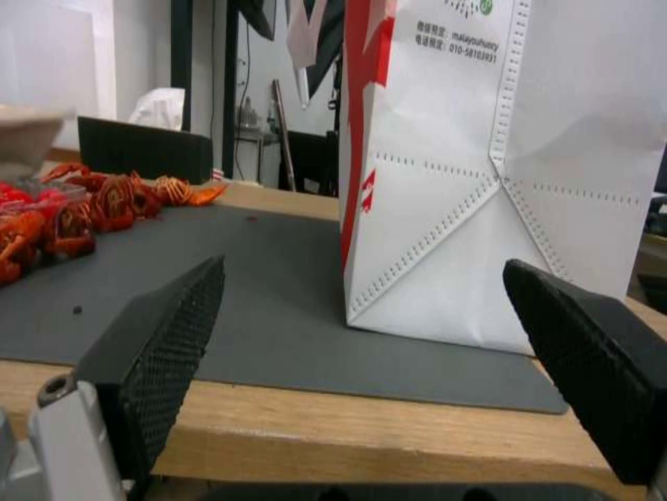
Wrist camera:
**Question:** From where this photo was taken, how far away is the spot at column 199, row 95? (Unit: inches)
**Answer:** Roughly 42.1 inches from the viewpoint.

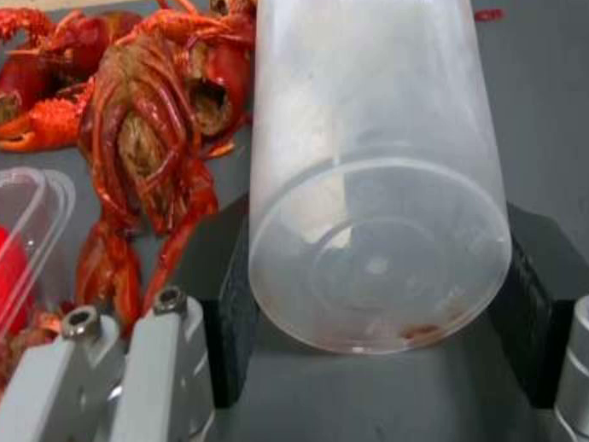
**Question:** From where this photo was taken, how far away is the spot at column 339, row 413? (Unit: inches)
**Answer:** Roughly 4.2 inches from the viewpoint.

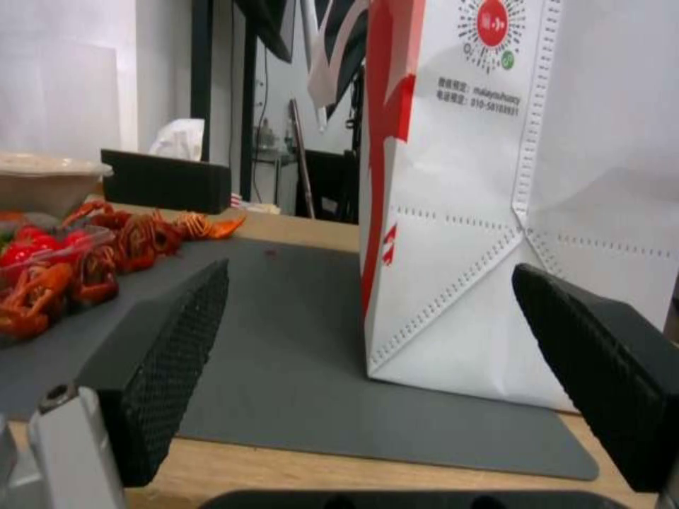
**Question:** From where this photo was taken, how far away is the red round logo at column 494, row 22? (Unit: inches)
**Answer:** Roughly 8.4 inches from the viewpoint.

